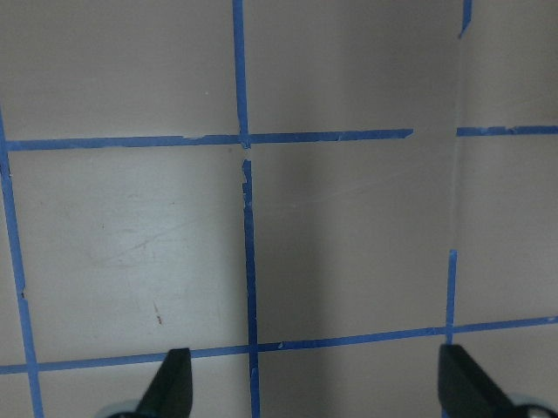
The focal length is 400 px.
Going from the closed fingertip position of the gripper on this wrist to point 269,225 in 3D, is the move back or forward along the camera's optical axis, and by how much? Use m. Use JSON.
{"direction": "forward", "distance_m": 0.286}

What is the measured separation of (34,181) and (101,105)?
0.10m

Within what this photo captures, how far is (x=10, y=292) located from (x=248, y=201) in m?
0.27

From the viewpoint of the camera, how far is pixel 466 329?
502mm

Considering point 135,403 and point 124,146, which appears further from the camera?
point 135,403

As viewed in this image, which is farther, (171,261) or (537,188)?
(537,188)

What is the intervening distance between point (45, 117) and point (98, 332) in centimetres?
23.3

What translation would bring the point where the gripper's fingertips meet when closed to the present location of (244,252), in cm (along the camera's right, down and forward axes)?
(-5.3, -1.0, 28.8)

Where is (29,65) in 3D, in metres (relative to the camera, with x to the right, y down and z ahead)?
(-0.243, -0.140, 0.388)

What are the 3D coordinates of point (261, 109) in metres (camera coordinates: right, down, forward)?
(-0.020, -0.106, 0.423)

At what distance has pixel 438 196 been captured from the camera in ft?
1.53

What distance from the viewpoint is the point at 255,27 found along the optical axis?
0.41 metres

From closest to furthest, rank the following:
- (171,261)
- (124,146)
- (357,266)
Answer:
(124,146)
(171,261)
(357,266)

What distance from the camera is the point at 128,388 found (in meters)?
0.46

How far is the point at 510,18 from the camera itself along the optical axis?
43.8 centimetres

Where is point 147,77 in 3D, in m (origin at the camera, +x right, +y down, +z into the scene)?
(-0.133, -0.133, 0.403)

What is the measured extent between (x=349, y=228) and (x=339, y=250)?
0.03 meters

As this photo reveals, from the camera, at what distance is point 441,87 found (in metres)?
0.44

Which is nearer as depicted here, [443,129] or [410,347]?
[443,129]

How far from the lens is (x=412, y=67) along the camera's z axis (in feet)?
1.43

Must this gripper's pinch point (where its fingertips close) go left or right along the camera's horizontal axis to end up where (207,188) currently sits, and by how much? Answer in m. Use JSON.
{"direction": "left", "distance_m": 0.091}

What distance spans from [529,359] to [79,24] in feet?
2.13

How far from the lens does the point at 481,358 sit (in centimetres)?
51.2

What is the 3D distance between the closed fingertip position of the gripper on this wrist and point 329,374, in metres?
0.36

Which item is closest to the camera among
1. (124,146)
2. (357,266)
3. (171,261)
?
(124,146)

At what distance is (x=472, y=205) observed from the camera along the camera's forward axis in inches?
18.62

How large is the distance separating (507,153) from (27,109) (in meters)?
0.52
